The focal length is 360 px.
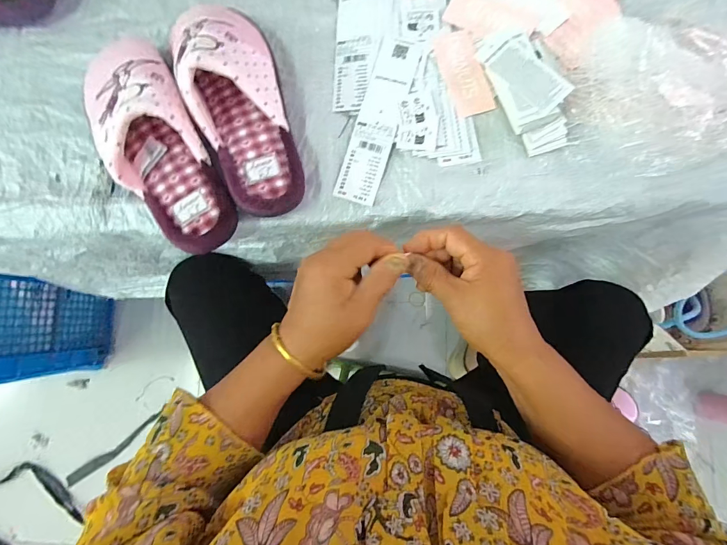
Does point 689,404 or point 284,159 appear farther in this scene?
point 689,404

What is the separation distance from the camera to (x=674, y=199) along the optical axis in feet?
1.22

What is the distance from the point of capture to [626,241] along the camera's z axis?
50.1cm

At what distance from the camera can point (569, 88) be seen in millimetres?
344

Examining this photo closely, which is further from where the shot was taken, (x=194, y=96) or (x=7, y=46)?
(x=7, y=46)

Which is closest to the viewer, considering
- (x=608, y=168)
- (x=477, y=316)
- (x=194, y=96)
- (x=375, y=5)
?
(x=477, y=316)

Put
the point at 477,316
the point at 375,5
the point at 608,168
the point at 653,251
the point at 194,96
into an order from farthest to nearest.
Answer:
the point at 653,251 → the point at 375,5 → the point at 608,168 → the point at 194,96 → the point at 477,316

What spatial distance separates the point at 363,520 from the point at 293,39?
0.47 metres

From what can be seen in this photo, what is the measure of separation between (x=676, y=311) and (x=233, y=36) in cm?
78.4

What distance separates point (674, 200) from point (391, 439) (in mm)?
372

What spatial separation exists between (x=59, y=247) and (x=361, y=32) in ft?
1.42

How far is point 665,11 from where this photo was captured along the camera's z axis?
0.39 m

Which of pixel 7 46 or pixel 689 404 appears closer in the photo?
pixel 7 46

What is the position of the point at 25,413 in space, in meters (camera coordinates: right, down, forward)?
(-0.948, 0.396, 1.018)

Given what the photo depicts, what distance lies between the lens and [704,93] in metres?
0.34

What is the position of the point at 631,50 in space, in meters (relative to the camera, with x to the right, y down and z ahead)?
(0.252, -0.208, 0.340)

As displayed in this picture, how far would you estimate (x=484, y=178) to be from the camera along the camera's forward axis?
38.0 cm

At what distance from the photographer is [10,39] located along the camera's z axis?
42.3cm

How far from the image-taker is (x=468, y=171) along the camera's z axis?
38.1 centimetres

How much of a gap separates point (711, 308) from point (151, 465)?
3.144 feet

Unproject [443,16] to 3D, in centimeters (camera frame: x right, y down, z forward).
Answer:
(8.8, -28.4, 40.1)

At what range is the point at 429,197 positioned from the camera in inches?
14.97

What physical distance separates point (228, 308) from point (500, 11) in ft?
1.72
